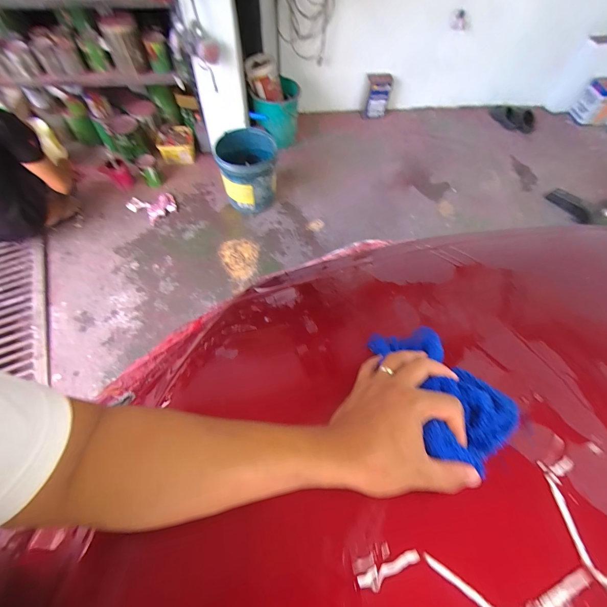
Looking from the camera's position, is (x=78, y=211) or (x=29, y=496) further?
(x=78, y=211)

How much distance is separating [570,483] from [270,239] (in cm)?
156.3

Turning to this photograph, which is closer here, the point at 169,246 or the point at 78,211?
the point at 169,246

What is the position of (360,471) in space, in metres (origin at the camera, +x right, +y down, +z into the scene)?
(0.049, 0.144, 0.261)

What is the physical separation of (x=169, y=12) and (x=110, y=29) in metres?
0.388

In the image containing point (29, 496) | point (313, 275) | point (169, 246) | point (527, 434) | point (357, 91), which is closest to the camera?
point (29, 496)

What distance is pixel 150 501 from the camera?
253 mm

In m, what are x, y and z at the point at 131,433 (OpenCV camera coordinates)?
(-0.152, 0.115, 0.271)

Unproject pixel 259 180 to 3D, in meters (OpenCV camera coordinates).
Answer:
(-0.223, -0.628, 1.564)

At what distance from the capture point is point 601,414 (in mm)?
340

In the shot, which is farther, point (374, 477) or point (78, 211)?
point (78, 211)

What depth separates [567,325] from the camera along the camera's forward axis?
42.7 centimetres

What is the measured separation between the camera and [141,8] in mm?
1888

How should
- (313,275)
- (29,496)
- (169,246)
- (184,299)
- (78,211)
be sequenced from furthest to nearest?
(78,211) → (169,246) → (184,299) → (313,275) → (29,496)

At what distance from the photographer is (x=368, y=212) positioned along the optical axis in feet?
5.982

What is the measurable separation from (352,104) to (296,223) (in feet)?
4.549

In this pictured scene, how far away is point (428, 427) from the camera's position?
27.5 centimetres

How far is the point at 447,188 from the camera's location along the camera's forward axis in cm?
197.2

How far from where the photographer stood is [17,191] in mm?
1406

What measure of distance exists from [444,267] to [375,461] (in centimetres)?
39.1

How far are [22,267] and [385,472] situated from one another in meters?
2.149

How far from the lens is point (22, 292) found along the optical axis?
1516 millimetres

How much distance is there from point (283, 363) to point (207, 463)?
1.571ft
